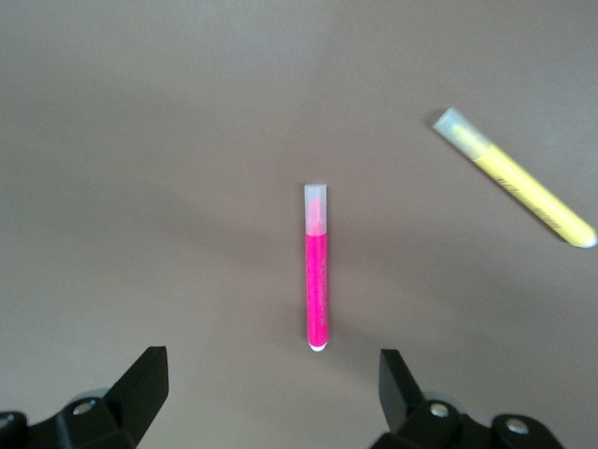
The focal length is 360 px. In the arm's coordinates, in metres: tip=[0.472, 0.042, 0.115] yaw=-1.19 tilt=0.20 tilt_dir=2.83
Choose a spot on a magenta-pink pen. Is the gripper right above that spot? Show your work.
Magenta-pink pen: at (316, 242)
Where the gripper would land: (304, 263)
Error right in the picture ≈ 0.009 m
Error up in the picture ≈ 0.019 m
Picture right, in the arm's axes = (cos(yaw), sin(yaw)) = (cos(-1.19), sin(-1.19)) = (0.372, -0.928)
Picture up, in the arm's axes = (-sin(yaw), cos(yaw)) = (0.928, 0.372)
Move = error right × picture right + error up × picture up = 0.009 × (0.372, -0.928) + 0.019 × (0.928, 0.372) = (0.021, -0.001) m
Goal = tip + move = (0.472, 0.042) + (0.021, -0.001) = (0.493, 0.041) m
Length of the move = √(0.021² + (-0.001)²) = 0.021 m
Lined up (within 0.02 m)? 0.021 ≥ 0.02, so no
